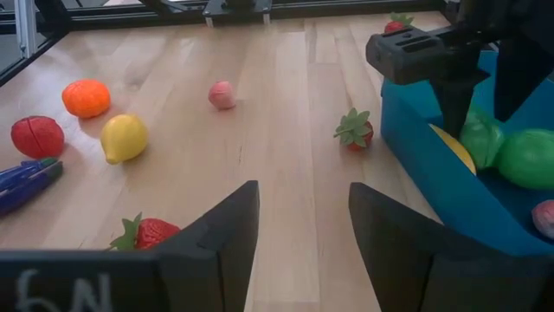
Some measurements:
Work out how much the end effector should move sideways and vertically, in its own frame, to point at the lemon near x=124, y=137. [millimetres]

Shift 163 mm left and 27 mm down.

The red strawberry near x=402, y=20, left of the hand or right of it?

Looks like right.

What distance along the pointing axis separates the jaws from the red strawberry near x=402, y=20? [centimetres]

Approx. 37.1 cm.

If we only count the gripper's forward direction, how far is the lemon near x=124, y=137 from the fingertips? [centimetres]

About 17.2 cm along the axis.

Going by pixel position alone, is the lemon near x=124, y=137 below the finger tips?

No.

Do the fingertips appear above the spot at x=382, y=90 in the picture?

No.

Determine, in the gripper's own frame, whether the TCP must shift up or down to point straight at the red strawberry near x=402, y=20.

Go up.

